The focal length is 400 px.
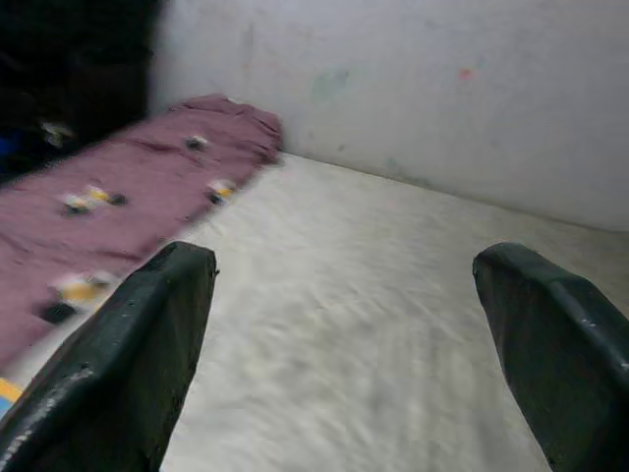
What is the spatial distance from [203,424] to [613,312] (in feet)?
1.620

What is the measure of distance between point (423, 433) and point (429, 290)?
313 mm

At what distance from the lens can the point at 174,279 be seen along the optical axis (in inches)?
2.98

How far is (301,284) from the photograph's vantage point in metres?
0.731

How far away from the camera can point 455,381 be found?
59.0 cm

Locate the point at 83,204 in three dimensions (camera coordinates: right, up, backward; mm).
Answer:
(-484, 58, -832)

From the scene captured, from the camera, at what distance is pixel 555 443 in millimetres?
72

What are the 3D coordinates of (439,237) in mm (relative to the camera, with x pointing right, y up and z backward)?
(301, -14, -958)

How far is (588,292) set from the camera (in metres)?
0.071

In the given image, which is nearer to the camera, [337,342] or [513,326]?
[513,326]

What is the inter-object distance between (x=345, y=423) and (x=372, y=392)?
66 millimetres

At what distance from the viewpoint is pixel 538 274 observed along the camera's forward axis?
0.079 m

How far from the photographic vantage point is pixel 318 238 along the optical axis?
0.875 meters

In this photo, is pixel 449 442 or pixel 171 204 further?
pixel 171 204

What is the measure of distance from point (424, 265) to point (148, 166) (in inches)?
27.92

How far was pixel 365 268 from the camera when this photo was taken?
80.5cm

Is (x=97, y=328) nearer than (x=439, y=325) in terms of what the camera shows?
Yes

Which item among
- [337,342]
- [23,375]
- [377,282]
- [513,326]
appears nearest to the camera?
[513,326]

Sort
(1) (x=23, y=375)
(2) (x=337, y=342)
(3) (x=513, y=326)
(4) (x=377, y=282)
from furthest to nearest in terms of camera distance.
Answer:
(4) (x=377, y=282) > (2) (x=337, y=342) > (1) (x=23, y=375) > (3) (x=513, y=326)

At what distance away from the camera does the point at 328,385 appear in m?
0.548

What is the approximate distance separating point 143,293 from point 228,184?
960mm

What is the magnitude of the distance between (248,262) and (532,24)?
3.056 feet

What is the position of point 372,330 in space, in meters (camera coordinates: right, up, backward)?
(0.096, -0.163, -0.654)
